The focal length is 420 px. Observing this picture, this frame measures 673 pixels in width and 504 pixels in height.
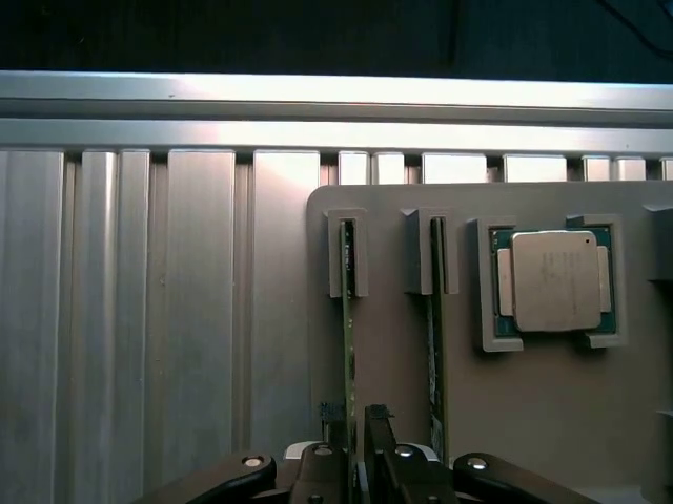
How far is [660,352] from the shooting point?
190 mm

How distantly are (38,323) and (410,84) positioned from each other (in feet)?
0.678

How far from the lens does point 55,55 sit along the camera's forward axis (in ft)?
3.348

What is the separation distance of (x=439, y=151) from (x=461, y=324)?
0.082 meters

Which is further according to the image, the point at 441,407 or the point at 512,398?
the point at 512,398

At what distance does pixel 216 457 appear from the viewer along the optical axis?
0.186 m

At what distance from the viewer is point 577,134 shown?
202 mm

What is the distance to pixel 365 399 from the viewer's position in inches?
7.17

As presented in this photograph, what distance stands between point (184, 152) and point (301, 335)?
0.332 feet

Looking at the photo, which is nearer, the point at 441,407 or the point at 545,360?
the point at 441,407

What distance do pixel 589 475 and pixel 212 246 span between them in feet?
0.660

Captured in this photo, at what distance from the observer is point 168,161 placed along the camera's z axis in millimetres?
193

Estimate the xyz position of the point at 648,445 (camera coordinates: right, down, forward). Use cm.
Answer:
(14.3, 8.7, 18.8)

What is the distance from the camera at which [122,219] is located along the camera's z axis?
19.1cm

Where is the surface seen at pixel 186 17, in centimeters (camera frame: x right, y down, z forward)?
(-38.0, -61.3, 104.6)

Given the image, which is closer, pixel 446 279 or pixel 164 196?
pixel 446 279

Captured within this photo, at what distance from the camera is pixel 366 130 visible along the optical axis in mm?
198

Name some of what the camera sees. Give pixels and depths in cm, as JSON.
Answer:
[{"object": "processor", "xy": [554, 282], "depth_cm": 17.4}, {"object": "ram", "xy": [347, 348], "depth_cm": 16.2}, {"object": "grey holder", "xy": [526, 421], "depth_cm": 18.5}]
